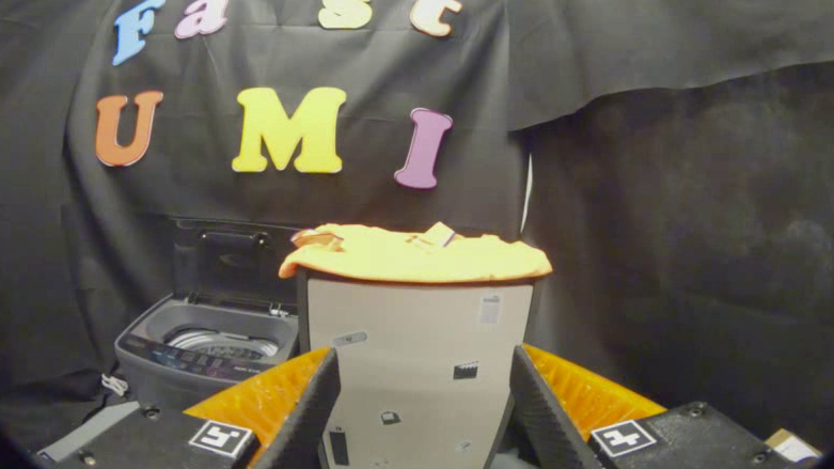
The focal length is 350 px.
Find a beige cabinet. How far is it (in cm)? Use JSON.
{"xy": [422, 385], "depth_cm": 52.6}
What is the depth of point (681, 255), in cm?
52.1
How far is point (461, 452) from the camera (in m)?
0.582
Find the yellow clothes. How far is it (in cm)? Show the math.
Pixel: (415, 254)
Opposite edges: (289, 254), (544, 254)
Size in pixels = 544 - 289 = 255 px
Real size ≈ 39.0 cm
Distance from the camera = focal length * real size / size in pixels = 350 * 39.0 / 255 = 53.5 cm
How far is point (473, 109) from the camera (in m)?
1.107
